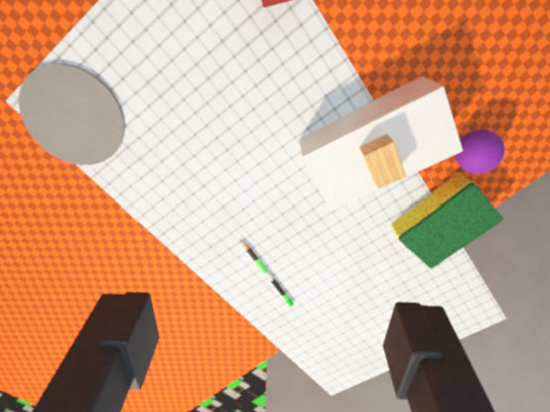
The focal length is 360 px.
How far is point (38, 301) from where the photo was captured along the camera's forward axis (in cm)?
47.3

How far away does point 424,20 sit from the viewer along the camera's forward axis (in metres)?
0.313

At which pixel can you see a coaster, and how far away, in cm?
[71,114], 35.0 cm

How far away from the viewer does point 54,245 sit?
1.408 feet

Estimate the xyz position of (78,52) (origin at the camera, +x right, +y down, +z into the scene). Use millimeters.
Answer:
(-177, -139, 327)

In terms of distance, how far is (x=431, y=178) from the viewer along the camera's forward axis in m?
0.384

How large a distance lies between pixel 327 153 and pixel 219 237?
0.175 m

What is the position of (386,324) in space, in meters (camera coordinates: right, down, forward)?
(0.155, 0.164, 0.489)

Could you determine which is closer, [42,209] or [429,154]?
[429,154]

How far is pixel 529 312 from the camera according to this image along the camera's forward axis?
0.634 metres

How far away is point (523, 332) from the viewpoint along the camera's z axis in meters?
0.619

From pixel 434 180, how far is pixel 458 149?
75 millimetres

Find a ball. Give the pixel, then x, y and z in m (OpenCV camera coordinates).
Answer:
[480, 151], at (0.189, -0.050, 0.328)

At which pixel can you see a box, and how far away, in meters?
(388, 114), 0.300 meters

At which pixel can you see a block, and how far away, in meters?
[383, 161], 0.297 meters

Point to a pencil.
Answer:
(267, 274)

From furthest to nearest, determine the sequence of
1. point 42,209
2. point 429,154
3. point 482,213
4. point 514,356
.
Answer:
point 514,356, point 42,209, point 482,213, point 429,154

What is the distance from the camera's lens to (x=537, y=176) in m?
0.382

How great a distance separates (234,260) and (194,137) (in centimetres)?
15.8

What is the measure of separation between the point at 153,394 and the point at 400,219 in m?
0.474

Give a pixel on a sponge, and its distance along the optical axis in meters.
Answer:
[446, 221], 0.371 meters

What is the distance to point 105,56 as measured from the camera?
328mm

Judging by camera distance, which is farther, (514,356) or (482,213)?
(514,356)
